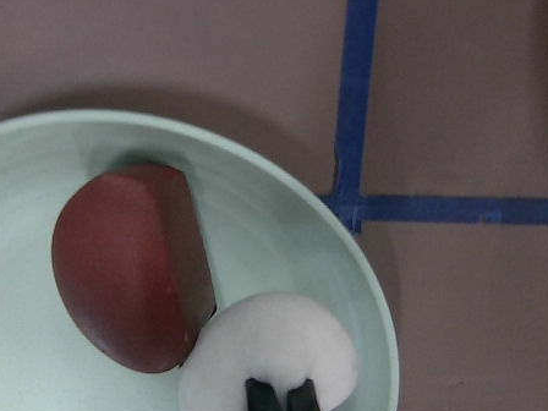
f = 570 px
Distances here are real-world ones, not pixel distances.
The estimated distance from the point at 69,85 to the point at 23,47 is 0.018 m.
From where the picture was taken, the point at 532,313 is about 0.230 m away.
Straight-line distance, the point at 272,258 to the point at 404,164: 0.058 m.
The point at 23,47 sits 0.185 m from the camera.
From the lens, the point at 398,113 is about 0.201 m away.
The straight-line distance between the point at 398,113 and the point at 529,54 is 0.047 m.
